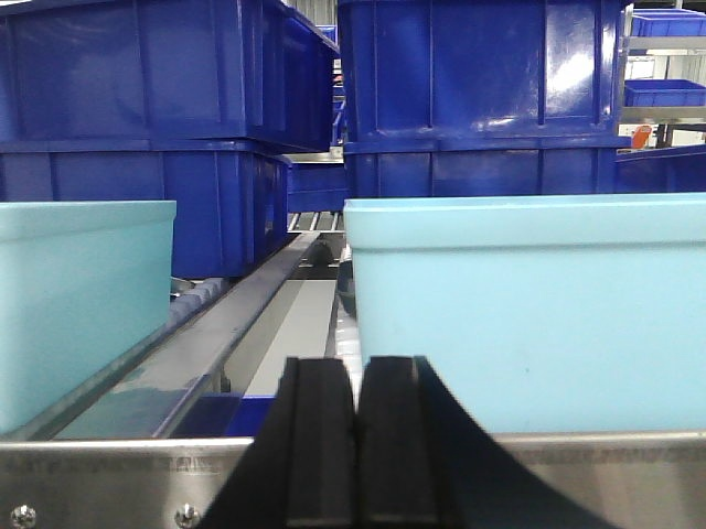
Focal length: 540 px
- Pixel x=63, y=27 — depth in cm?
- Roughly 64.0cm from the viewpoint.
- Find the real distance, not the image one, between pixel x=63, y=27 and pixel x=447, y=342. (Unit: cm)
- Roughly 61.5cm.
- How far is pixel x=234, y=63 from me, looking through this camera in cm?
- 60.8cm, roughly.
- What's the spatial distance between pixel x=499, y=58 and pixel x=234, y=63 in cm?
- roughly 31.0cm
